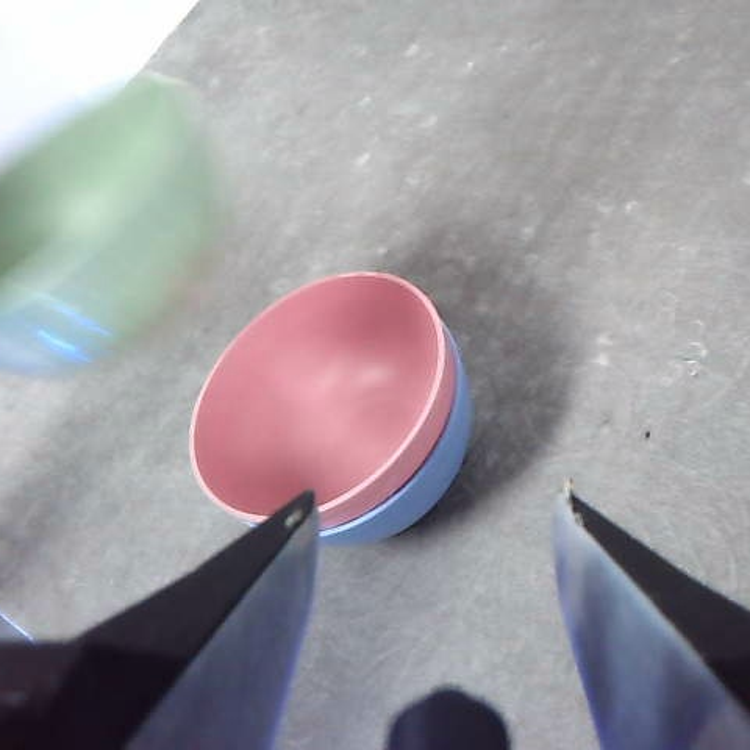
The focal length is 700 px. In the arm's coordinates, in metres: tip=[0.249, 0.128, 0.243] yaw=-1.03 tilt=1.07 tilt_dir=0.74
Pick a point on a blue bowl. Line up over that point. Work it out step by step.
Blue bowl: pixel (413, 500)
Spot straight below the gripper: (615, 747)
Gap right in the image ≈ -0.072 m
Gap up in the image ≈ 0.099 m
Image right, in the arm's axes = (cos(yaw), sin(yaw)) = (cos(-1.03), sin(-1.03)) = (0.515, -0.857)
Image up, in the arm's axes = (-sin(yaw), cos(yaw)) = (0.857, 0.515)
Move = gap right * image right + gap up * image up = -0.072 * (0.515, -0.857) + 0.099 * (0.857, 0.515) = (0.048, 0.113) m
Goal = tip + move = (0.249, 0.128) + (0.048, 0.113) = (0.297, 0.241) m
Length of the move = sqrt(0.048^2 + 0.113^2) = 0.123 m
Already lined up (within 0.02 m)? 0.123 >= 0.02, so no
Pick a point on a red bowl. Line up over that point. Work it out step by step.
Red bowl: pixel (325, 399)
Spot straight below the gripper: (615, 747)
Gap right in the image ≈ -0.140 m
Gap up in the image ≈ 0.192 m
Image right, in the arm's axes = (cos(yaw), sin(yaw)) = (cos(-1.03), sin(-1.03)) = (0.515, -0.857)
Image up, in the arm's axes = (-sin(yaw), cos(yaw)) = (0.857, 0.515)
Move = gap right * image right + gap up * image up = -0.140 * (0.515, -0.857) + 0.192 * (0.857, 0.515) = (0.092, 0.219) m
Goal = tip + move = (0.249, 0.128) + (0.092, 0.219) = (0.341, 0.347) m
Length of the move = sqrt(0.092^2 + 0.219^2) = 0.238 m
Already lined up (within 0.02 m)? 0.238 >= 0.02, so no
